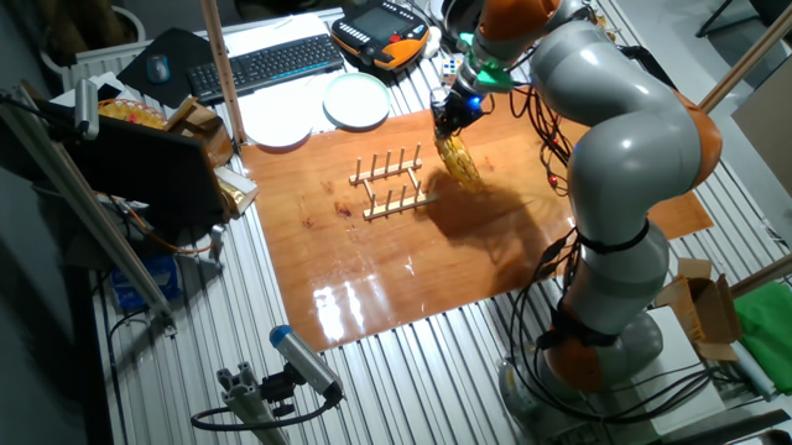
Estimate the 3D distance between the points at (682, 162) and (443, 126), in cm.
59.9
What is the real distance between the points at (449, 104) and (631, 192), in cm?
53.8
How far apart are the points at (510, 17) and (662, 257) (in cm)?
48.1
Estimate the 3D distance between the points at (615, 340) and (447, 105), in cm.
58.6
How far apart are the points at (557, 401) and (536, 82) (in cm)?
64.1
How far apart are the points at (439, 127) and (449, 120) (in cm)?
3.9
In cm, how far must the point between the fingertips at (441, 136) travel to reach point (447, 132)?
1.8
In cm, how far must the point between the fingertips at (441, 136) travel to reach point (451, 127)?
3.6
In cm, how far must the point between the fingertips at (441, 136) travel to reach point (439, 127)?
4.0
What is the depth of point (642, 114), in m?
0.79
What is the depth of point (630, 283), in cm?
85.8
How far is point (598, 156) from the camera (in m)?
0.76
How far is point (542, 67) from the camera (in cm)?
89.5
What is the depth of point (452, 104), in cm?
120.7
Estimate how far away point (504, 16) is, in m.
0.99
